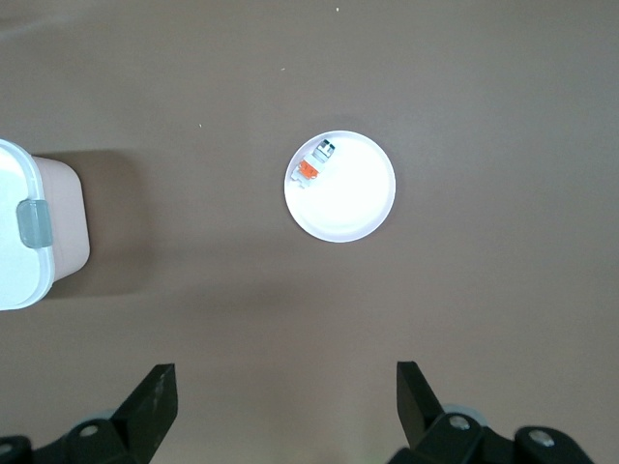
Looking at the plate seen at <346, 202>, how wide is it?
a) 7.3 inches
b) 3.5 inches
a)
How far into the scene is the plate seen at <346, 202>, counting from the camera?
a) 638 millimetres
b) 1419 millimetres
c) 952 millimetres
a)
